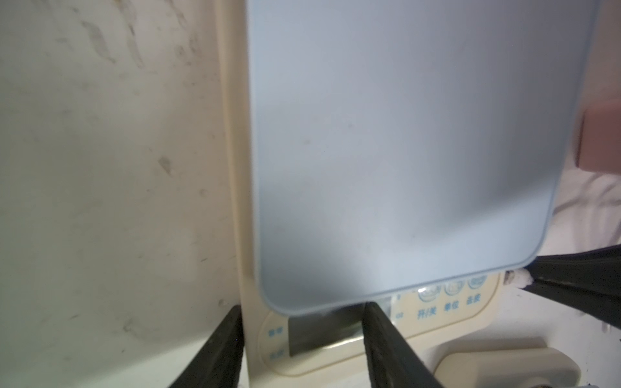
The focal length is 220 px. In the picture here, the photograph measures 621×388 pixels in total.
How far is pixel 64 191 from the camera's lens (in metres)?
0.07

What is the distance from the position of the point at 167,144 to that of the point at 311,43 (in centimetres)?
5.3

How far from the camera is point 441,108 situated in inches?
2.65

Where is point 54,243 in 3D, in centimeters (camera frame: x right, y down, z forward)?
(-7.8, 1.5, 6.8)

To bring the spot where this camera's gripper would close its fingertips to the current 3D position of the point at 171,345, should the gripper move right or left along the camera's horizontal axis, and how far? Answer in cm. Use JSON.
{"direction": "left", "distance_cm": 5.3}

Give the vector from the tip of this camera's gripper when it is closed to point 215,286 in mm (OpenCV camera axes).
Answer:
(-36, -15, -10)

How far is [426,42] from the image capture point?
0.204 feet

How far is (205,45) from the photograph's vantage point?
0.07 meters

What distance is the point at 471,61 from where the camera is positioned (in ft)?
0.22

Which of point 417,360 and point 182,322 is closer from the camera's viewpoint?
point 417,360

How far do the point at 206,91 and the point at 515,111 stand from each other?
4.05 inches

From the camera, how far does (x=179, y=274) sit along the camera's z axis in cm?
8.1

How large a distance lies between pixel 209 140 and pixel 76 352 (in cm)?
8.4

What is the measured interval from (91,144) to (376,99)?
85 mm

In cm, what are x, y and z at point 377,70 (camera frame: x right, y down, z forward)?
(2.0, -3.1, 6.1)

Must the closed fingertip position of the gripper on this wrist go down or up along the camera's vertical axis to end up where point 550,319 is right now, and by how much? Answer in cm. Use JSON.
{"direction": "down", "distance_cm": 4.4}

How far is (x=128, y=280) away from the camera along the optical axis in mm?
76

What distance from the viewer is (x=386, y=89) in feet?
0.20

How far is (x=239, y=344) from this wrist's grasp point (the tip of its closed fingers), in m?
0.03

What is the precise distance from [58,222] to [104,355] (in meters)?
0.05

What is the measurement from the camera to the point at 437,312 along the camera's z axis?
9.7 centimetres

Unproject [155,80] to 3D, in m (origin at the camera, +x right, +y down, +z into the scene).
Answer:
(-0.046, -0.031, 0.066)

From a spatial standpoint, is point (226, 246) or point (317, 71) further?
point (226, 246)

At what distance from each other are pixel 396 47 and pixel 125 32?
0.08 meters
